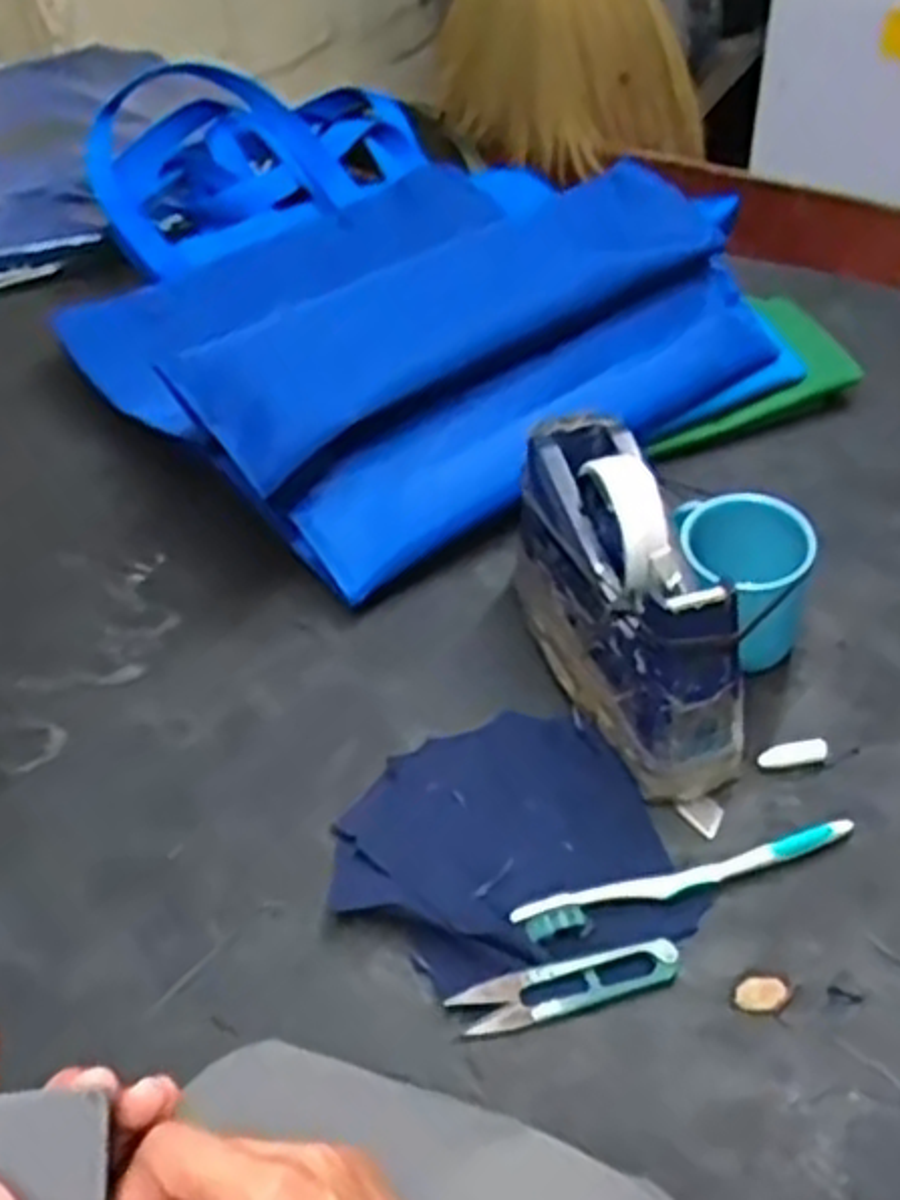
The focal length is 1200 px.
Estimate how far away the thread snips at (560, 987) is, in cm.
53.8
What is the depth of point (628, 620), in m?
0.622
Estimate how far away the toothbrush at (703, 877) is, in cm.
58.2
